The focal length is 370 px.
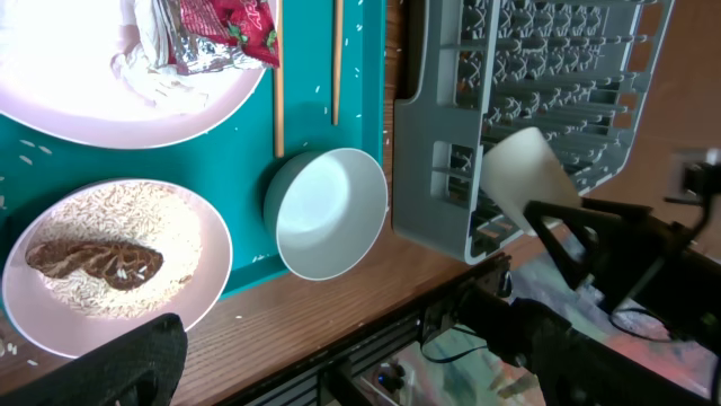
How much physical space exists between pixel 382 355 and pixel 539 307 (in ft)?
0.706

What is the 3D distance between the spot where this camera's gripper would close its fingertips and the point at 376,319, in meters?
0.404

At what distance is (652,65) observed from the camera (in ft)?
1.931

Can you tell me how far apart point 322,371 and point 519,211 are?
0.903 ft

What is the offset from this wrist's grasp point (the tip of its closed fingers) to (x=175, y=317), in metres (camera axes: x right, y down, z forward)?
(-0.046, -0.005, -0.005)

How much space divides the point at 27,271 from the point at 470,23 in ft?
1.176

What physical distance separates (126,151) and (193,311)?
0.393ft

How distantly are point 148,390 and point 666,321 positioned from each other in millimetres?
333

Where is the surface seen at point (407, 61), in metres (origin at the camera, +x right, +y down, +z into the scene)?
(0.047, -0.148, 0.378)

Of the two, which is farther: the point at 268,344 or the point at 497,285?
the point at 497,285

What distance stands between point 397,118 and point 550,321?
31.5 cm

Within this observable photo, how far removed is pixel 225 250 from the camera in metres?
0.262

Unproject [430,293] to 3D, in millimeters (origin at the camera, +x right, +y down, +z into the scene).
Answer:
(101, 131, 537)

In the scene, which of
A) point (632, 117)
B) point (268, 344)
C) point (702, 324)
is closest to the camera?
point (702, 324)

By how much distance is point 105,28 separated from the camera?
21.3 centimetres

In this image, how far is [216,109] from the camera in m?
0.255

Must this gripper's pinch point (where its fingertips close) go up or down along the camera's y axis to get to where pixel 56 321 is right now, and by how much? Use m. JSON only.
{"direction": "down", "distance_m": 0.038}

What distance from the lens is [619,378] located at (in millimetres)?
66

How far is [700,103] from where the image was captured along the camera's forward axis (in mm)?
701

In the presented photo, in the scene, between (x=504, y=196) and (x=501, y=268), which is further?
(x=501, y=268)

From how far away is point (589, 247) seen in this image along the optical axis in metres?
0.285

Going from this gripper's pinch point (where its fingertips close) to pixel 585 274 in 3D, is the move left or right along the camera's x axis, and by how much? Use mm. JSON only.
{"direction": "right", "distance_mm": 175}

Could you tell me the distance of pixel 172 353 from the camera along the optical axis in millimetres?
88

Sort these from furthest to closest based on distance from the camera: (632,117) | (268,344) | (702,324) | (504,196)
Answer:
(632,117) > (268,344) > (504,196) > (702,324)

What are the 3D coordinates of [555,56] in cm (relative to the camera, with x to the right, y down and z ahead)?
(28.1, -21.3, 52.6)

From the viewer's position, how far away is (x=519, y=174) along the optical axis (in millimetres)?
338

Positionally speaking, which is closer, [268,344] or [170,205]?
[170,205]
